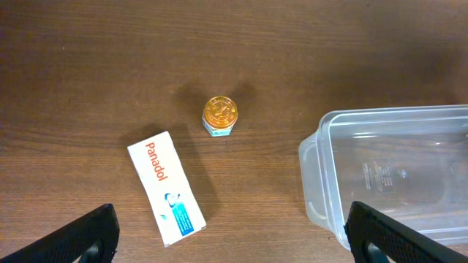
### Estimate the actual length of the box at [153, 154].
roughly 120 millimeters

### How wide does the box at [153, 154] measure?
roughly 46 millimeters

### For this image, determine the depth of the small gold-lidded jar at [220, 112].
roughly 276 millimeters

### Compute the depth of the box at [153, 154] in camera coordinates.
roughly 277 millimeters

